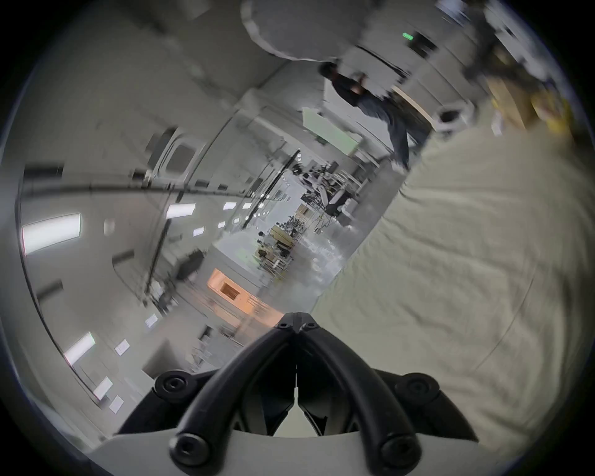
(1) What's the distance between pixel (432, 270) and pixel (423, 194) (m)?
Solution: 0.42 m
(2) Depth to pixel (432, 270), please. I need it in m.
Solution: 0.39 m
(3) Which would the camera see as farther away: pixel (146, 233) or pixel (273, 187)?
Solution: pixel (273, 187)
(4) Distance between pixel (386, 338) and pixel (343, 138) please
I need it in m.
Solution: 4.07 m
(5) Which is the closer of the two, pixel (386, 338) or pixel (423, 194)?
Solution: pixel (386, 338)
